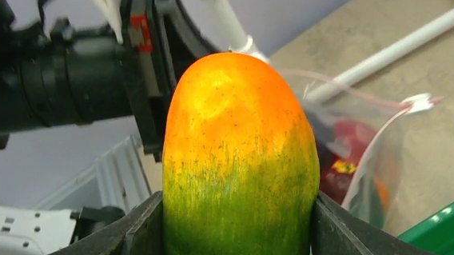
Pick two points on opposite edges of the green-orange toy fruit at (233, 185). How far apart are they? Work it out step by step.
Actual span ~ 5.1 cm
Edges: (163, 185), (317, 185)
Apparent span = 317 - 163 = 154 px
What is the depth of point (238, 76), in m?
0.116
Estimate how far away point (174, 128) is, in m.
0.114
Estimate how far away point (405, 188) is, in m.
0.435
